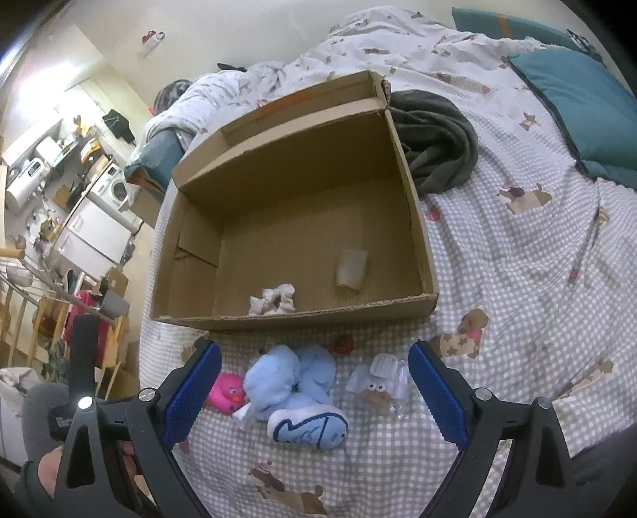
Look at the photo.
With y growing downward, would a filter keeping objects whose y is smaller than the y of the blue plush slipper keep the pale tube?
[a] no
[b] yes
[b]

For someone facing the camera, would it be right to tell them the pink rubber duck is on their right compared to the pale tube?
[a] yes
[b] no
[a]

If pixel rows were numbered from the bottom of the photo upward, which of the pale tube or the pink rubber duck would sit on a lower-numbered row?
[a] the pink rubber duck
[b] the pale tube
[a]

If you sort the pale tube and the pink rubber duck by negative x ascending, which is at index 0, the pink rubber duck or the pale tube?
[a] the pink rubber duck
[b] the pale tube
[b]

